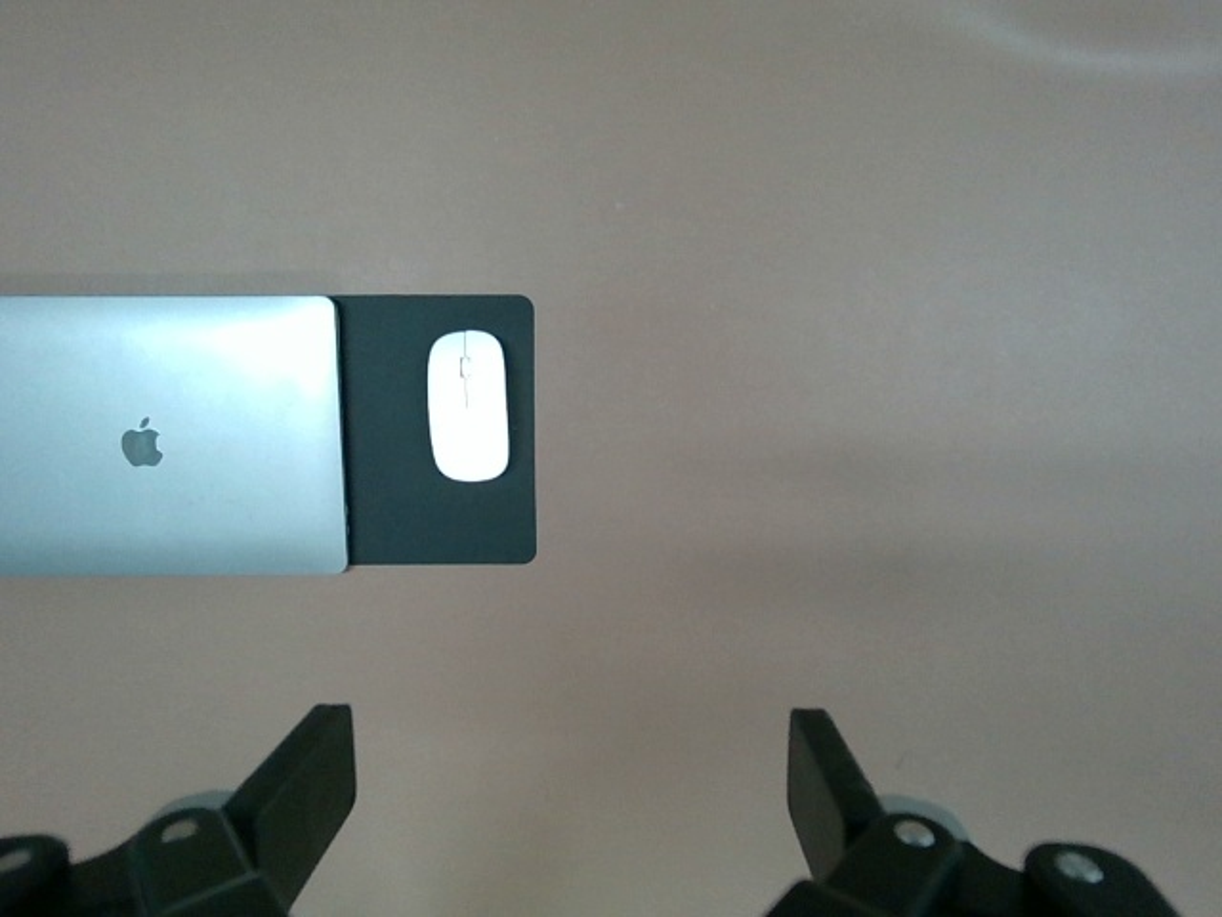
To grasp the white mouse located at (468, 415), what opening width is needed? I'd say 5.8 cm.
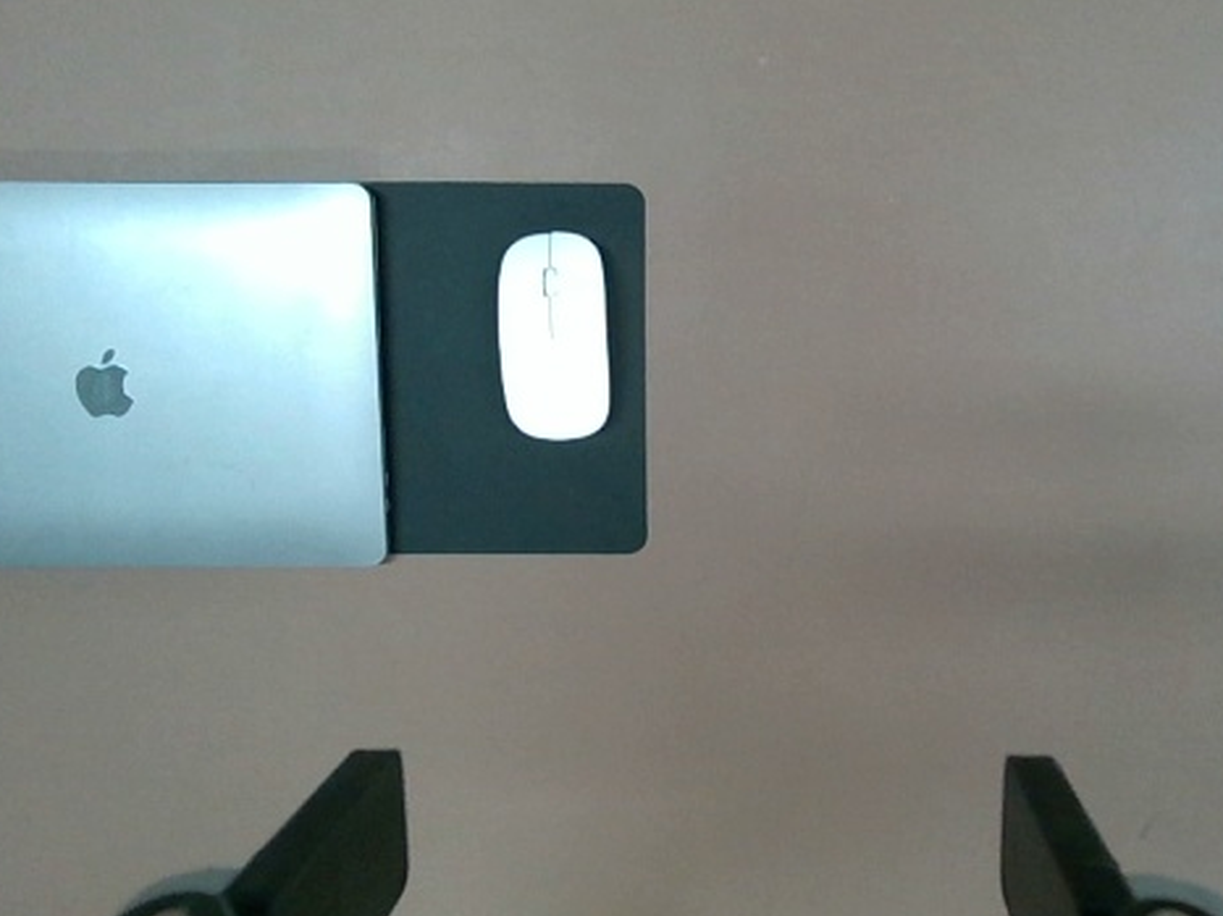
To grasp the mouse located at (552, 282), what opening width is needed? I'd say 5.7 cm.
